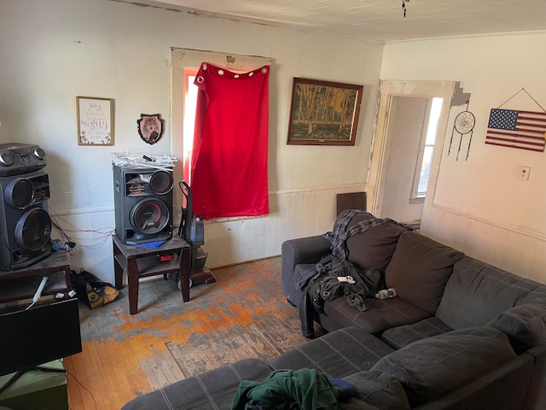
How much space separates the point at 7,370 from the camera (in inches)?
76.0

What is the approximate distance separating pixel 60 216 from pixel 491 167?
147 inches

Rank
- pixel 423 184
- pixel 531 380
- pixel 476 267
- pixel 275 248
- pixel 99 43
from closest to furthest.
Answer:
pixel 531 380
pixel 476 267
pixel 99 43
pixel 275 248
pixel 423 184

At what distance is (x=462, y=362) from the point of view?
1.64 metres

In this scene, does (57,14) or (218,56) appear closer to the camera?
(57,14)

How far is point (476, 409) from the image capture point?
1.62 metres

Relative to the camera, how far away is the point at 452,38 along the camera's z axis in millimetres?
3891

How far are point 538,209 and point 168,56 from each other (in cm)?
333

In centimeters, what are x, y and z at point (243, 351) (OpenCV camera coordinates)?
(-21, 105, 291)

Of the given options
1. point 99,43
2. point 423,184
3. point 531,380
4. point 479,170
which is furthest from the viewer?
point 423,184

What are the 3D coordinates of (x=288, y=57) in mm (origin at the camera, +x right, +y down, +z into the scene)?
(157, -1467, 4055)

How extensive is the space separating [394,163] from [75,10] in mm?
3849

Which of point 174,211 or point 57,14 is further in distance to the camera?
point 174,211

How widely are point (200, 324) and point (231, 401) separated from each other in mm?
1414

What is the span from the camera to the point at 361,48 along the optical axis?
4.48 m

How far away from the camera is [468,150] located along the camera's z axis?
3.86m

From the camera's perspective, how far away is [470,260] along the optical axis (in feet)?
8.93

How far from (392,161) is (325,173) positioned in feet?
3.46

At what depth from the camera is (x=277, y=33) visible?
3.93 metres

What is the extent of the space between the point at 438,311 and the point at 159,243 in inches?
84.2

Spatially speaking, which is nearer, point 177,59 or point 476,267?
point 476,267

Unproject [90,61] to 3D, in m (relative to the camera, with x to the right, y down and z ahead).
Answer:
(-1.40, -1.11, 3.13)

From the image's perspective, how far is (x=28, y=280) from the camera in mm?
2885
